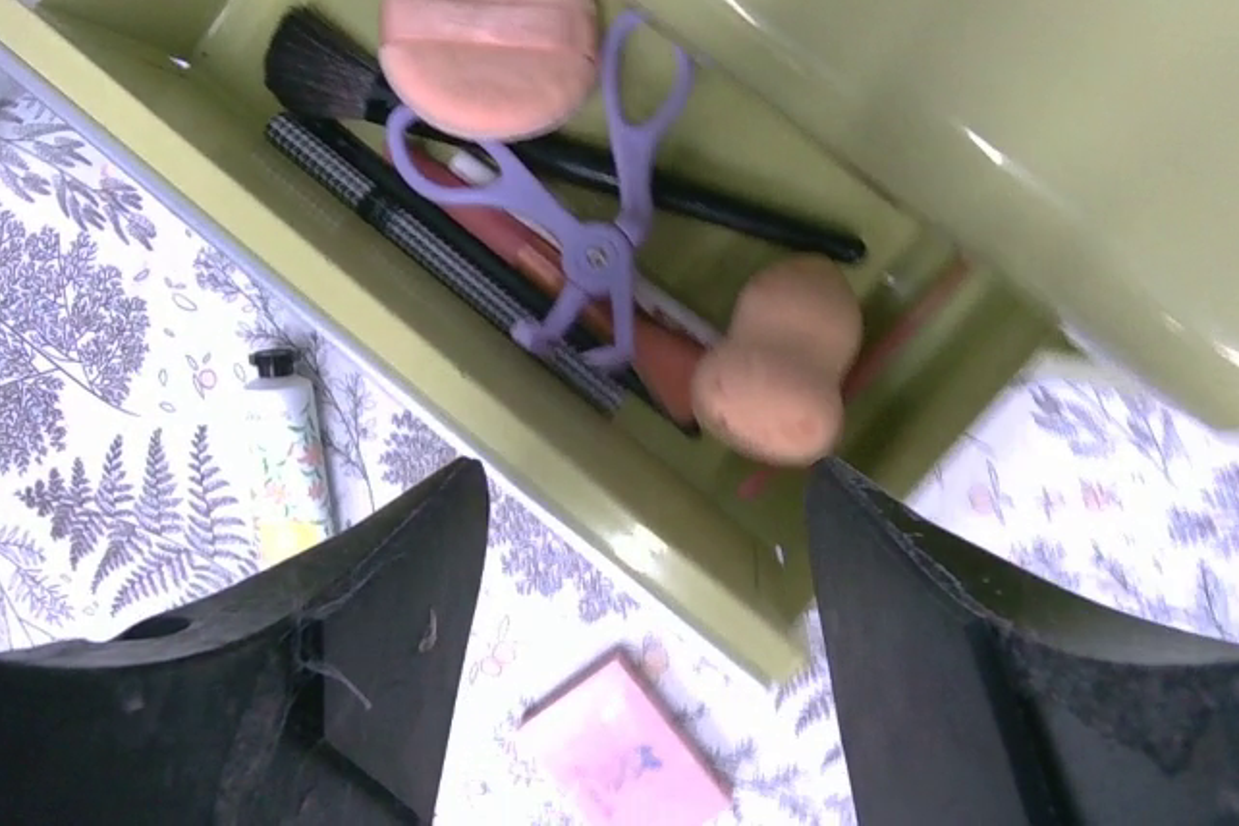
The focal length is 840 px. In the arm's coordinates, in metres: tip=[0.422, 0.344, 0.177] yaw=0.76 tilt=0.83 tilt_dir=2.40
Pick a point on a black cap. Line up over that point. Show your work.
Black cap: pixel (275, 361)
Where the gripper would land: (673, 422)
Offset right in the picture ≈ -0.154 m
Offset up in the picture ≈ 0.017 m
Picture right, in the arm's axes = (cos(yaw), sin(yaw)) = (cos(0.76), sin(0.76)) = (0.725, 0.689)
Picture up, in the arm's axes = (-sin(yaw), cos(yaw)) = (-0.689, 0.725)
Move = offset right × picture right + offset up × picture up = -0.154 × (0.725, 0.689) + 0.017 × (-0.689, 0.725) = (-0.123, -0.094) m
New position = tip + move = (0.422, 0.344) + (-0.123, -0.094) = (0.299, 0.250) m
Length of the move = √((-0.123)² + (-0.094)²) = 0.155 m
Lined up already (within 0.02 m)? 0.155 ≥ 0.02, so no
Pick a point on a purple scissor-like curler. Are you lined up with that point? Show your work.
Purple scissor-like curler: pixel (597, 246)
Where the gripper would land: (673, 422)
Offset right in the picture ≈ -0.019 m
Offset up in the picture ≈ 0.048 m
Picture right, in the arm's axes = (cos(yaw), sin(yaw)) = (cos(0.76), sin(0.76)) = (0.725, 0.689)
Picture up, in the arm's axes = (-sin(yaw), cos(yaw)) = (-0.689, 0.725)
Move = offset right × picture right + offset up × picture up = -0.019 × (0.725, 0.689) + 0.048 × (-0.689, 0.725) = (-0.047, 0.022) m
New position = tip + move = (0.422, 0.344) + (-0.047, 0.022) = (0.375, 0.366) m
Length of the move = √((-0.047)² + 0.022²) = 0.052 m
Lined up (within 0.02 m)? 0.052 ≥ 0.02, so no
